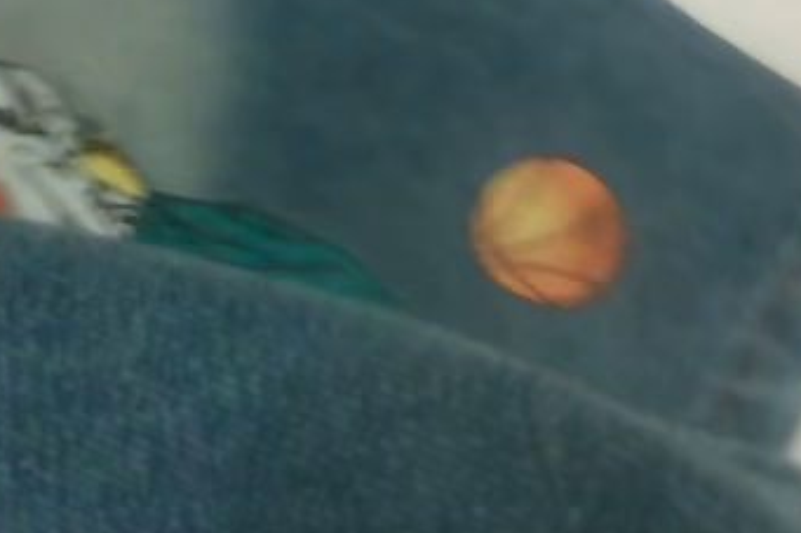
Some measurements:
<question>Estimate the orange basketball's real width, not how big it looks in the image. I need it in m. Round it. Tell me briefly.</question>
<answer>About 0.03 m.</answer>
<question>From the camera, how far is the orange basketball in m? Round it. Tell me briefly.</question>
<answer>0.29 m from the camera.</answer>
